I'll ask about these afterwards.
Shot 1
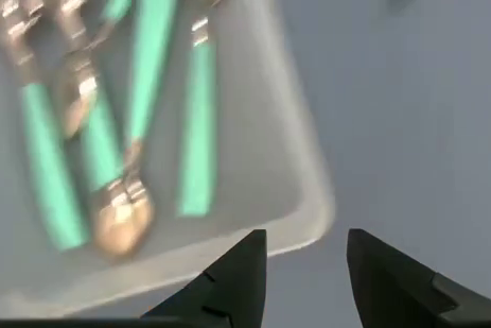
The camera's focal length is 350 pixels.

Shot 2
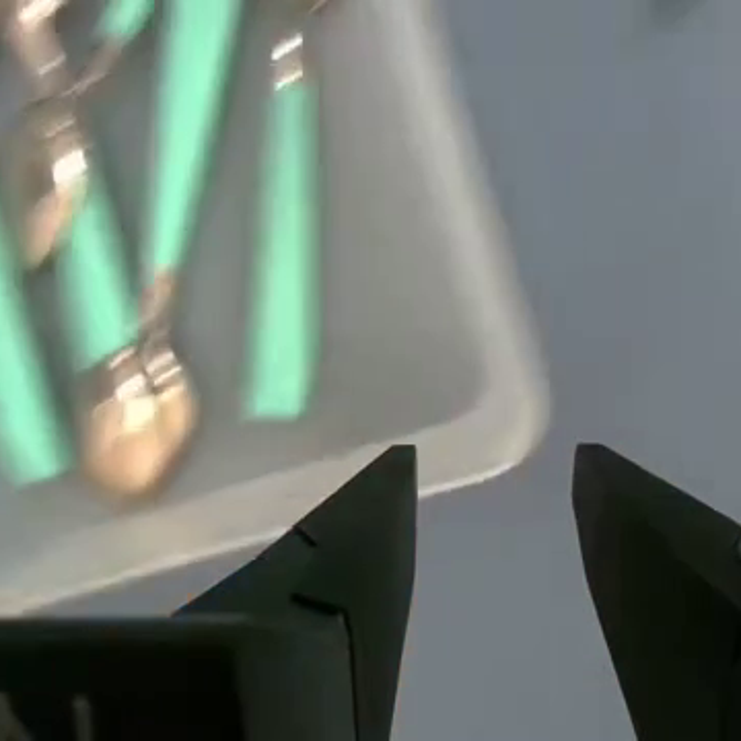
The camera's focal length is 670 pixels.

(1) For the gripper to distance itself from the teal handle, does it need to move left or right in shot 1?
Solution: Right
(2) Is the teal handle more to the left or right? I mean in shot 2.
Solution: Left
